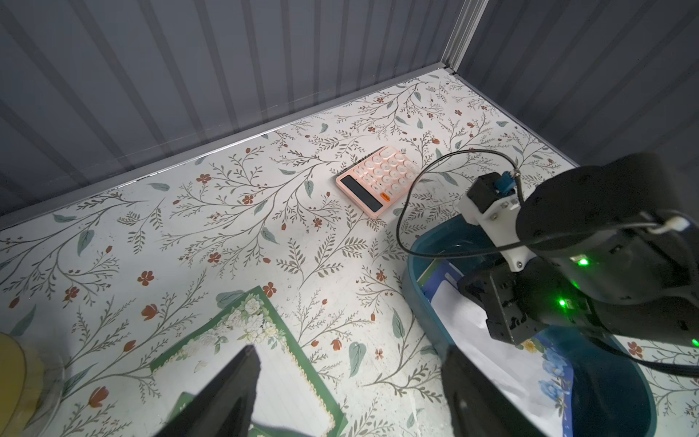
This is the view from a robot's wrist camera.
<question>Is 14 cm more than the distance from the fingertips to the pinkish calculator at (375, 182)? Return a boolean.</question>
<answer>False</answer>
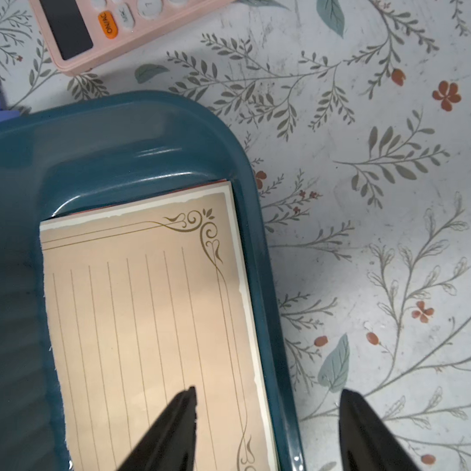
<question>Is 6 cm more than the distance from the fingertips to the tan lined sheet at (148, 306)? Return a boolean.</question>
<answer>False</answer>
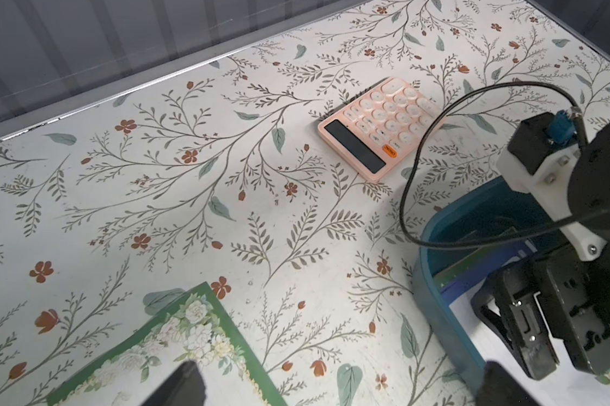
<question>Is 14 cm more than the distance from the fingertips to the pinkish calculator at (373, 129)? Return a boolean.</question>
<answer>False</answer>
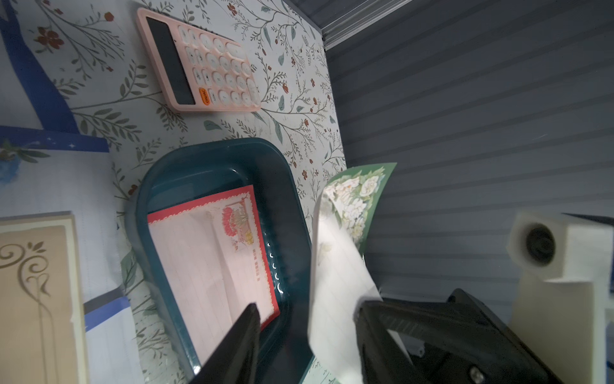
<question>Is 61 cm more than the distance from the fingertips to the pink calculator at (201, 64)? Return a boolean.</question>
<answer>True</answer>
